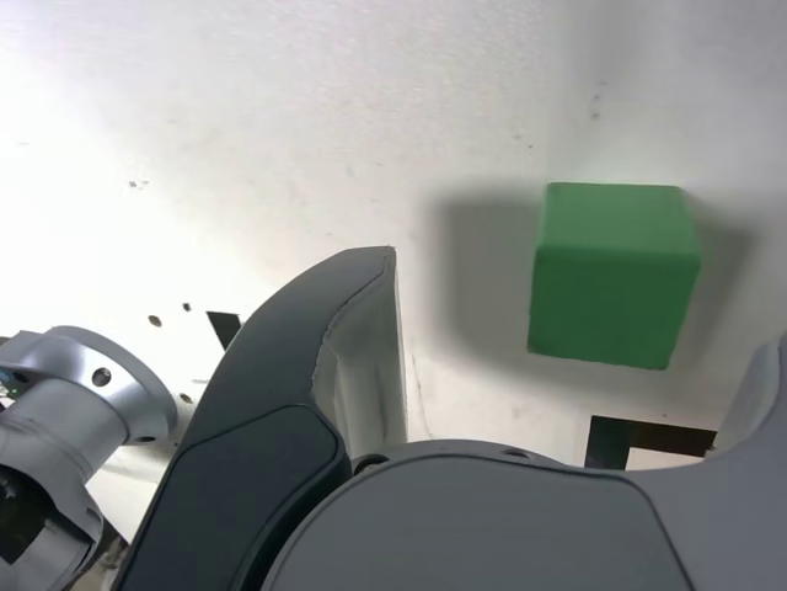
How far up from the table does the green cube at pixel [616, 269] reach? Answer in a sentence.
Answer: It's 0.040 metres tall.
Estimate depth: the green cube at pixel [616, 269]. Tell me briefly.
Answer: Roughly 0.125 metres.
